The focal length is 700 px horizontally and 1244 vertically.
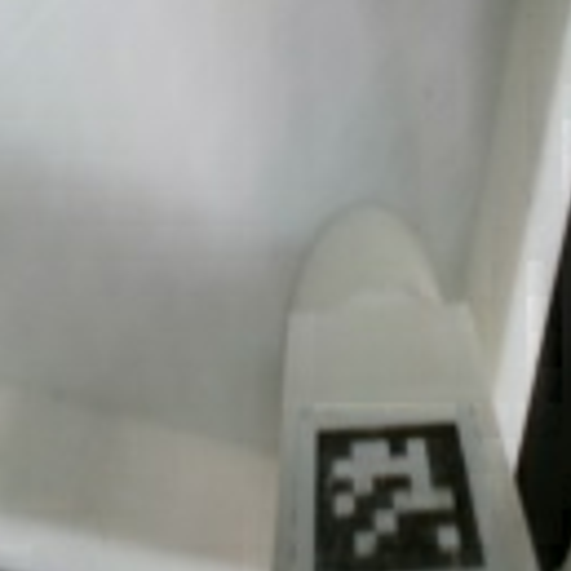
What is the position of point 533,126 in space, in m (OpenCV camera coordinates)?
(0.045, -0.016, 0.123)

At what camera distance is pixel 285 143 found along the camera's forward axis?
0.141 m

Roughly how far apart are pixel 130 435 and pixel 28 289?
26 mm

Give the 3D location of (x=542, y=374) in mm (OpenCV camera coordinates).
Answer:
(58, 11, 154)

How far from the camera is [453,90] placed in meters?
0.139

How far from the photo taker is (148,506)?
0.137 m

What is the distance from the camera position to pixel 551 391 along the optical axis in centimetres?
15.5

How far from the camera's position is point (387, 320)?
10.3cm

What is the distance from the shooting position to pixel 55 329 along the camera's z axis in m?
0.148

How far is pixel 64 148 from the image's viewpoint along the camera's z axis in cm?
14.2

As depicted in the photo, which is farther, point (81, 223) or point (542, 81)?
point (81, 223)

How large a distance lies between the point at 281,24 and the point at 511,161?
4.8 cm

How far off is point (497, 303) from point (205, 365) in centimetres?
6.1

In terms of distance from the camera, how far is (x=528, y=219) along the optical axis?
0.117m

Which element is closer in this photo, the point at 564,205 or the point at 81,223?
the point at 564,205

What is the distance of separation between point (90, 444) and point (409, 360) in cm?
7.6

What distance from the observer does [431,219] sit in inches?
5.68

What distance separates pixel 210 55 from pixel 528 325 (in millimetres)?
67

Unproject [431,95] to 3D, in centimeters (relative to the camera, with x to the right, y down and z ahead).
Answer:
(2.9, -2.2, 13.9)
